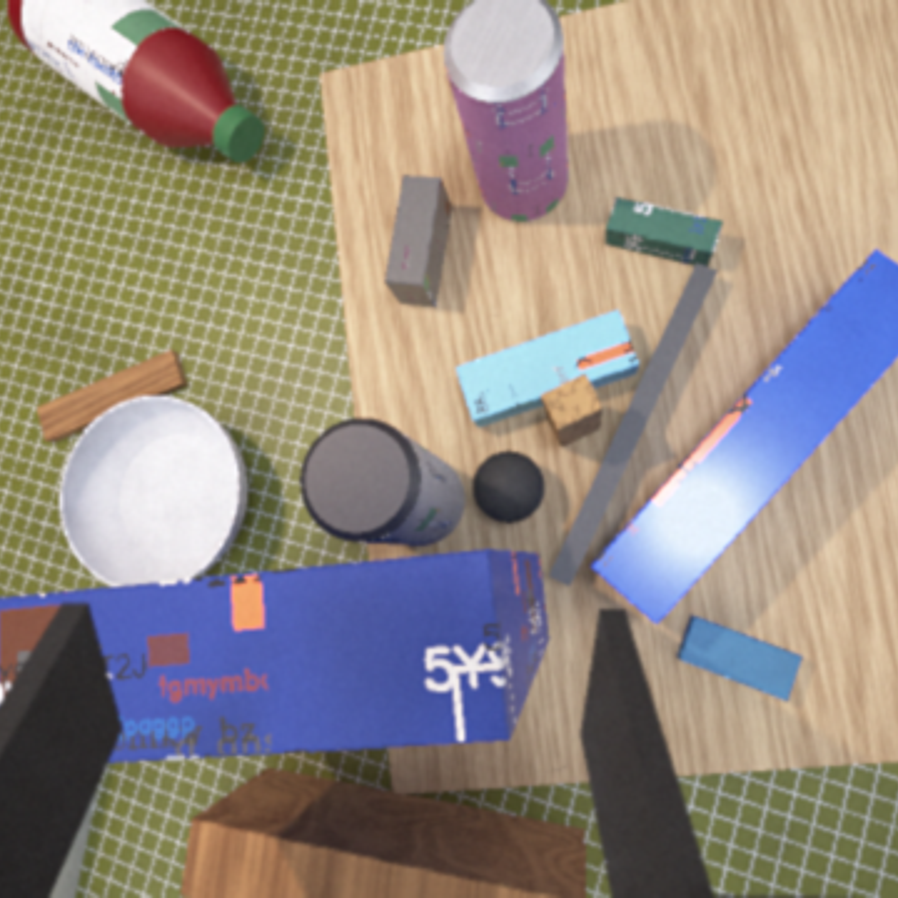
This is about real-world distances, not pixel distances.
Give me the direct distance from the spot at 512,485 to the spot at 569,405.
Approximately 5.5cm.

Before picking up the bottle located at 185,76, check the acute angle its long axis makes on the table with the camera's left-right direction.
Approximately 38°.

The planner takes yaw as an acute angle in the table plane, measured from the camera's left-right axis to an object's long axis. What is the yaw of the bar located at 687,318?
Approximately 64°.

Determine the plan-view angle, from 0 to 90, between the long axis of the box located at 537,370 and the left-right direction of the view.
Approximately 17°.

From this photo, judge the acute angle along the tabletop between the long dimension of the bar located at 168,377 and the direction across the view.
Approximately 20°.

